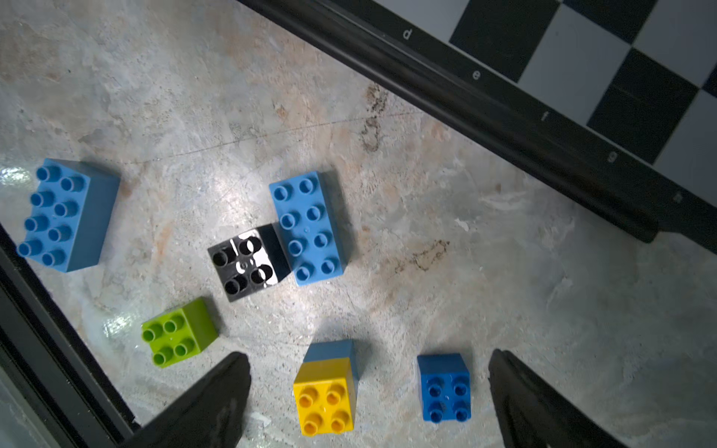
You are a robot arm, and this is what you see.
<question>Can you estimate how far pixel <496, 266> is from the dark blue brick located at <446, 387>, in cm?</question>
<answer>8.3 cm.</answer>
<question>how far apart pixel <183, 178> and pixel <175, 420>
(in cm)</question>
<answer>15.2 cm.</answer>
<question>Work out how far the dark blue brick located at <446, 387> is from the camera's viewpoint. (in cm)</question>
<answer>16.7 cm.</answer>
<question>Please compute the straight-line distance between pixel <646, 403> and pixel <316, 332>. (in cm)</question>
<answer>24.7 cm.</answer>
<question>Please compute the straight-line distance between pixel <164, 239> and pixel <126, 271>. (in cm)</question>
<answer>3.8 cm.</answer>
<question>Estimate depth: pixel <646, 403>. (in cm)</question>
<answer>18.5 cm.</answer>
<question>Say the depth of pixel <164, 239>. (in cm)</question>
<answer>17.8 cm.</answer>
